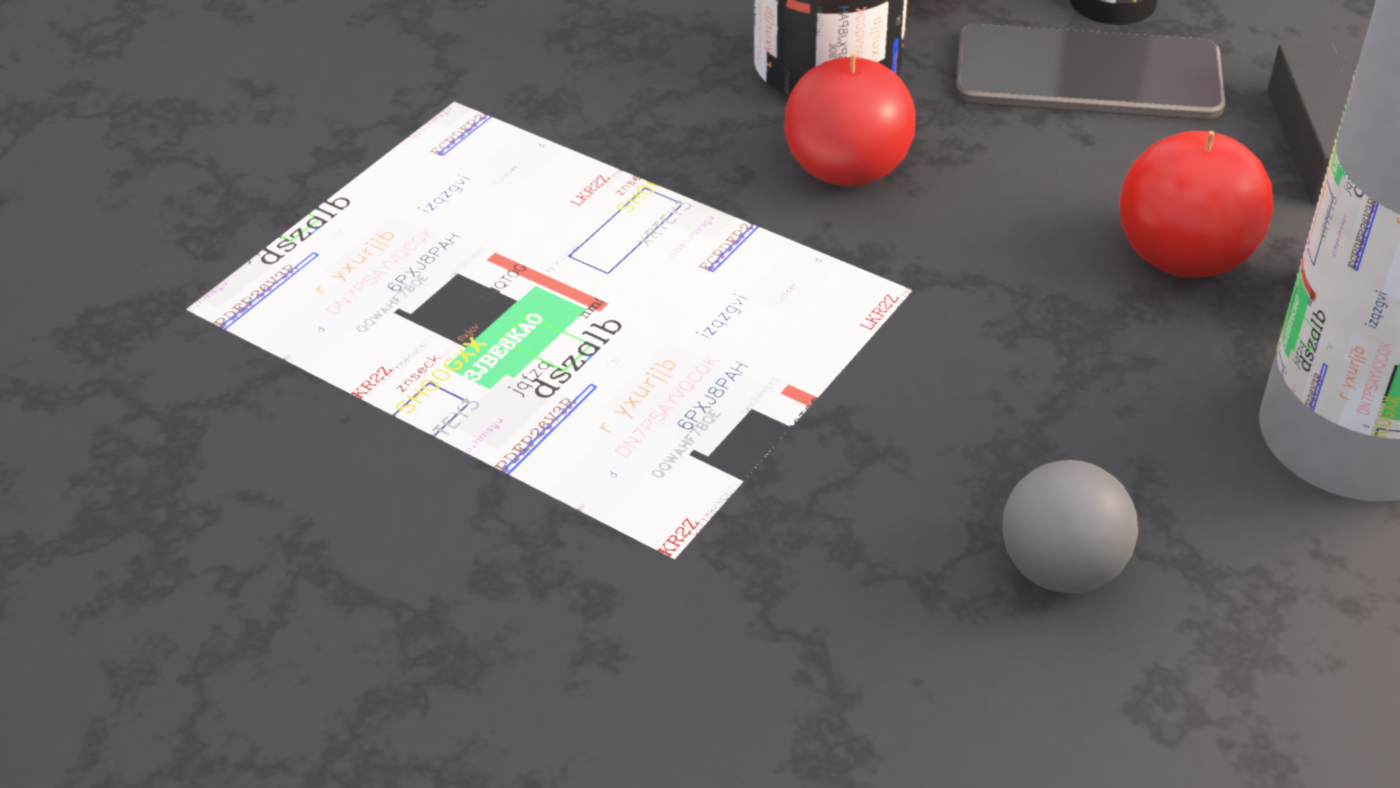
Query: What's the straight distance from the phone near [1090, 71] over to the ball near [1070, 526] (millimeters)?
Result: Approx. 385 mm.
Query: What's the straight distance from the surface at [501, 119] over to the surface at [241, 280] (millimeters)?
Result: Approx. 182 mm.
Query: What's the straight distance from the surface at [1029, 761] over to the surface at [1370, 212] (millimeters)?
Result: Approx. 255 mm.
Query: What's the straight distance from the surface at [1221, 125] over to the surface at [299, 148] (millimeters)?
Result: Approx. 510 mm.
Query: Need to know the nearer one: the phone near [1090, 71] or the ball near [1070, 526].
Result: The ball.
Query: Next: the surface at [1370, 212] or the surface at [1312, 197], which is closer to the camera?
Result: The surface at [1370, 212].
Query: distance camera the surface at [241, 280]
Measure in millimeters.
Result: Approx. 927 mm.
